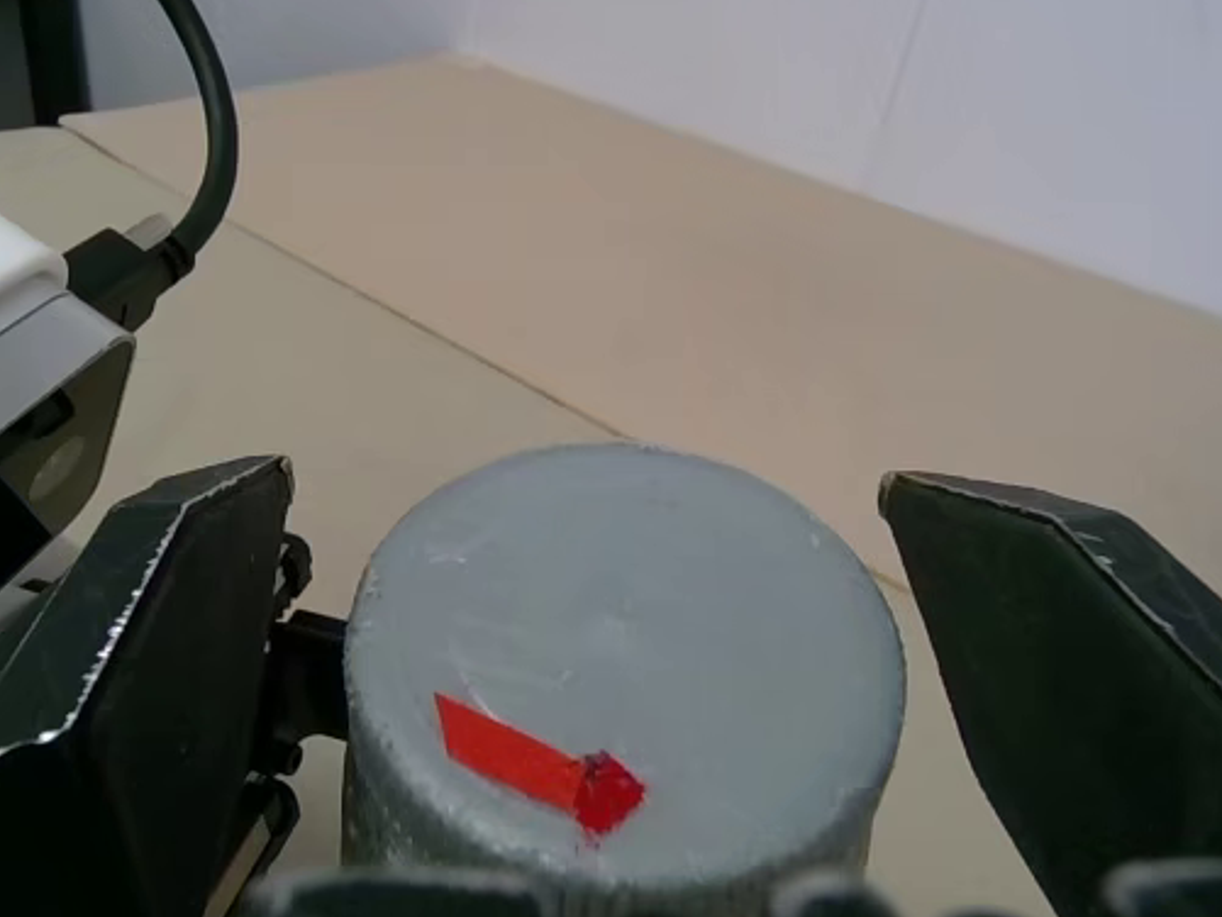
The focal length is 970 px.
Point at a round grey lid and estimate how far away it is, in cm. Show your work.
Position in the image: (632, 603)
Edges: (351, 618), (896, 739)
Span in the image = √((896 − 351)² + (739 − 618)²) = 558 px
Physical span ≈ 4.6 cm
Distance = focal length × physical span ÷ span in the image = 970 × 4.6 ÷ 558 = 8.0 cm
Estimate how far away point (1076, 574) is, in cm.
7.1
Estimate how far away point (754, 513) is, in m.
0.093
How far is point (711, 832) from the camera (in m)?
0.068
